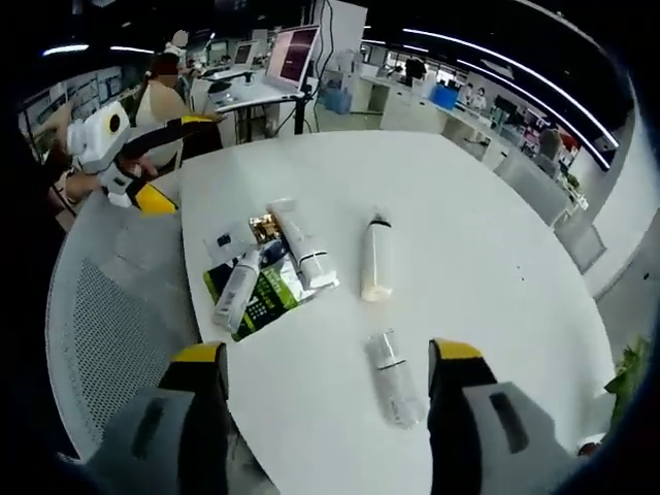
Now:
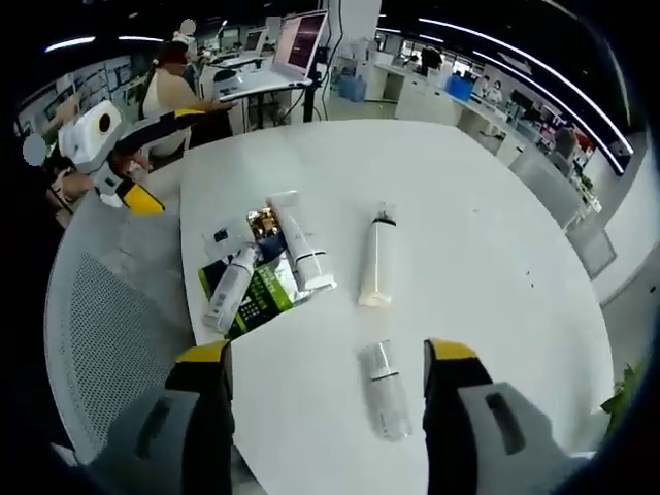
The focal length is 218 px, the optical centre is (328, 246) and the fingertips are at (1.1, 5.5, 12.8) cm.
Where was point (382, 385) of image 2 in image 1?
[389, 373]
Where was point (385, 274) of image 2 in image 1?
[384, 272]
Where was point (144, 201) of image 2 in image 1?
[156, 200]
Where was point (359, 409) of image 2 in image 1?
[368, 398]
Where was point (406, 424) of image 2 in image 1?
[418, 411]
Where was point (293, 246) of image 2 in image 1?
[296, 248]
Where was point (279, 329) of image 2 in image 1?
[287, 326]
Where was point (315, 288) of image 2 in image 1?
[318, 287]
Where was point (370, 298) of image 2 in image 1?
[371, 293]
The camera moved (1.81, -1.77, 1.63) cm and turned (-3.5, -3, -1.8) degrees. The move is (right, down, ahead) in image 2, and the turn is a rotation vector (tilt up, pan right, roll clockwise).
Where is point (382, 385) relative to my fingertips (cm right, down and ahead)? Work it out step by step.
Match in image 1: (389, 373)
Lens distortion: too large to triangulate
Depth ≈ 18.9 cm
Right of the camera ≈ 5.6 cm
Down from the camera ≈ 14.5 cm
Offset = (right, down, depth) − fingertips = (5.6, 14.5, 18.9) − (1.1, 5.5, 12.8) = (4.5, 9.0, 6.1) cm
Is that point where the fingertips would close? no
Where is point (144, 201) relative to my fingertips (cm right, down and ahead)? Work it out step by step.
Match in image 1: (156, 200)
Lens distortion: too large to triangulate
Depth ≈ 14.5 cm
Right of the camera ≈ -17.1 cm
Down from the camera ≈ -4.2 cm
Offset = (right, down, depth) − fingertips = (-17.1, -4.2, 14.5) − (1.1, 5.5, 12.8) = (-18.2, -9.7, 1.7) cm
Is that point where the fingertips would close? no
